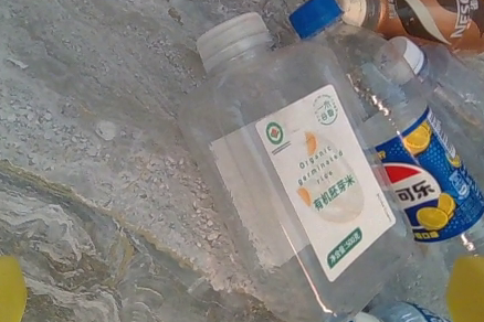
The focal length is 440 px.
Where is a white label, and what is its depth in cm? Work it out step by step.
Location: (323, 168)
Edges: (291, 104), (361, 253)
Apparent span = sqrt((361 - 291)**2 + (253 - 104)**2) = 165 px
Real span ~ 8.6 cm
Distance = focal length * real span / apparent span = 440 * 8.6 / 165 = 22.9 cm
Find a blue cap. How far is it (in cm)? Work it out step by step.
Location: (319, 12)
Edges: (294, 29), (336, 1)
Apparent span = sqrt((336 - 294)**2 + (29 - 1)**2) = 50 px
Real span ~ 3.0 cm
Distance = focal length * real span / apparent span = 440 * 3.0 / 50 = 26.4 cm
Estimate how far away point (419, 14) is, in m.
0.310
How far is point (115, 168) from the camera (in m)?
0.223
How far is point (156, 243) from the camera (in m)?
0.226
